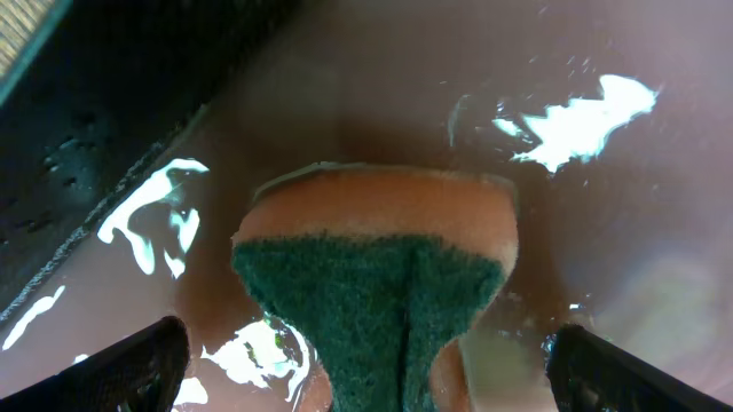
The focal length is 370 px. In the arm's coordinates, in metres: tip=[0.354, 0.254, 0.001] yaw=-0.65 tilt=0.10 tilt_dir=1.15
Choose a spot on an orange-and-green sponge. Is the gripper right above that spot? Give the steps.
Orange-and-green sponge: at (378, 275)
Where the gripper would land: (364, 338)
Offset right in the image ≈ 0.004 m
Offset up in the image ≈ 0.027 m
Image right, in the arm's axes = (cos(yaw), sin(yaw)) = (cos(-0.65), sin(-0.65)) = (0.796, -0.605)
Image up, in the arm's axes = (-sin(yaw), cos(yaw)) = (0.605, 0.796)
Move = offset right · image right + offset up · image up = 0.004 · (0.796, -0.605) + 0.027 · (0.605, 0.796) = (0.020, 0.019) m
Target = tip + move = (0.354, 0.254) + (0.020, 0.019) = (0.374, 0.273) m
Distance to move = √(0.020² + 0.019²) = 0.028 m
Lined up (within 0.02 m)? 0.028 ≥ 0.02, so no
